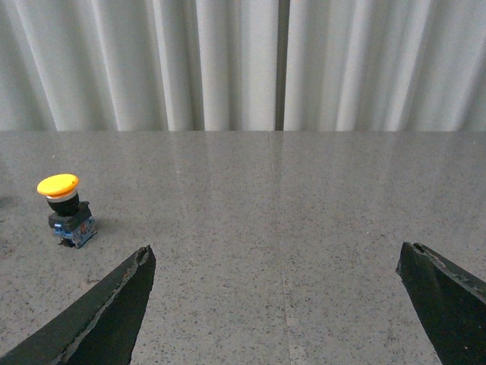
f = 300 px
Distance between end-effector fingertips and the yellow button? Report lengths in centimeters. -> 29.0cm away.
